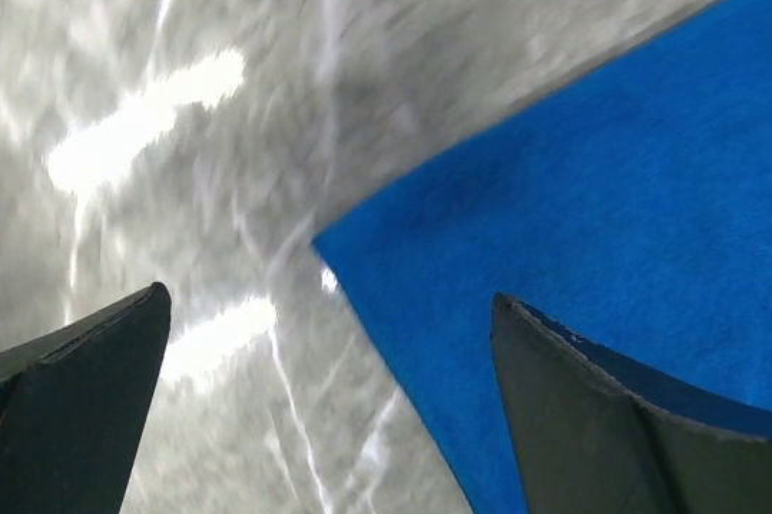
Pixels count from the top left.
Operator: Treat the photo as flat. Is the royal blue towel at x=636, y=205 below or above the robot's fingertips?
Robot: In the photo, the royal blue towel at x=636, y=205 is above the robot's fingertips.
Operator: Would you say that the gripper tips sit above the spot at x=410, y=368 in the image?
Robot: Yes.
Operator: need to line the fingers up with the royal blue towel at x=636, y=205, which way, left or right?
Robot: Easy: right.
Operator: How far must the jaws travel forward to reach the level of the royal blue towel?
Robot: Roughly 6.9cm.
